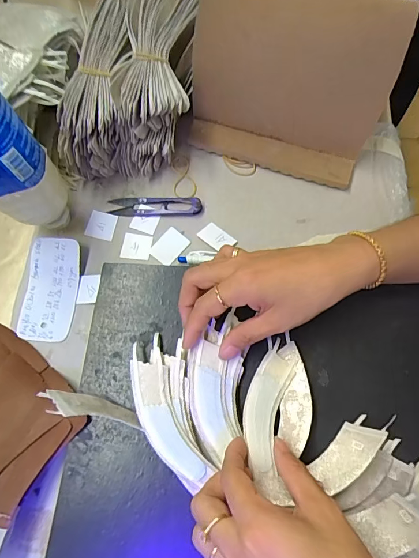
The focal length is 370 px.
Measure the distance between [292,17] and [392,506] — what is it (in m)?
0.381

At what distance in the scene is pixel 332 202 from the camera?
0.393m

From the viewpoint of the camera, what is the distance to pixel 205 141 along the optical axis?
414 millimetres

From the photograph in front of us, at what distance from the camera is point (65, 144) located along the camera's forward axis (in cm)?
35.0

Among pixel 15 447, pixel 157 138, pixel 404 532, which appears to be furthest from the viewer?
pixel 157 138

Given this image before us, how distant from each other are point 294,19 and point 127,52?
0.581 feet

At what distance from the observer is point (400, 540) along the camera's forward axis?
8.86 inches

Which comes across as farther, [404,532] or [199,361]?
[199,361]

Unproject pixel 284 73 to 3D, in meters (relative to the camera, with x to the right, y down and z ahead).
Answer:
(0.071, -0.193, 0.345)

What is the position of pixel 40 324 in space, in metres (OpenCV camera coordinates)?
(-0.165, 0.045, 0.360)

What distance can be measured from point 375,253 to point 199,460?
20.3cm

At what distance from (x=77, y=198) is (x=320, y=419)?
33.0 centimetres

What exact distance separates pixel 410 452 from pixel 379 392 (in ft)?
0.161

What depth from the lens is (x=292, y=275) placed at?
27.0 cm

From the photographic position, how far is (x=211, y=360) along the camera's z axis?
0.995 feet

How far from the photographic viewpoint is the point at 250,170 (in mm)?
407

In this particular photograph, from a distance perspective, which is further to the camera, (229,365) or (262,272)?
(229,365)

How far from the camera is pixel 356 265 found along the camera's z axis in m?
0.271

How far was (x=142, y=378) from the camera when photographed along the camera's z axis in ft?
0.984

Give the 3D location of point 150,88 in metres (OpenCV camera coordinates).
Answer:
(-0.055, -0.178, 0.343)

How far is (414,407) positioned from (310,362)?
8.9cm

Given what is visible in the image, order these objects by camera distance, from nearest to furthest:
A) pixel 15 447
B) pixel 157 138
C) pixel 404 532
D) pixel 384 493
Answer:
pixel 404 532 → pixel 384 493 → pixel 15 447 → pixel 157 138

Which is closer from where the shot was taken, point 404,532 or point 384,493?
point 404,532
